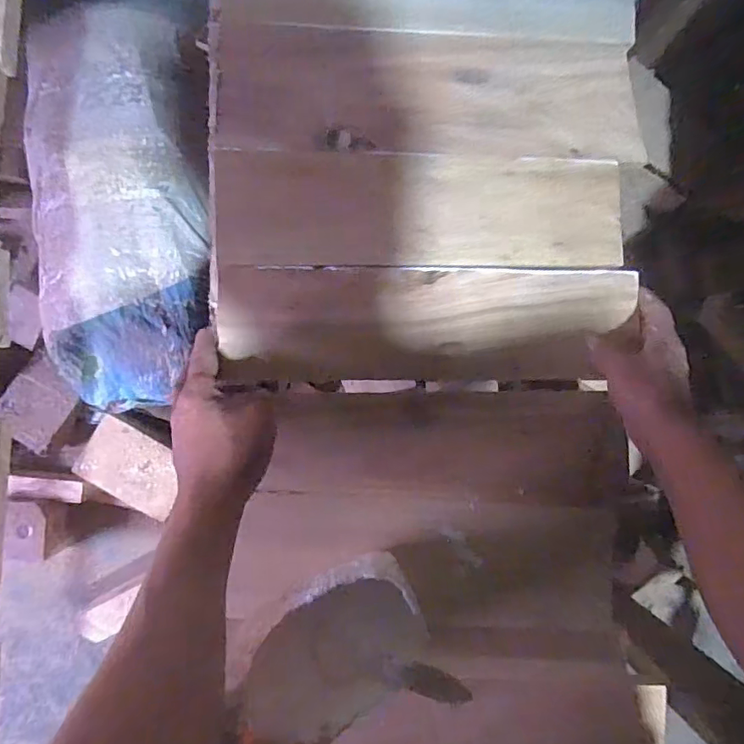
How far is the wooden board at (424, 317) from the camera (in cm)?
50.4
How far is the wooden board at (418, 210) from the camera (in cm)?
49.9
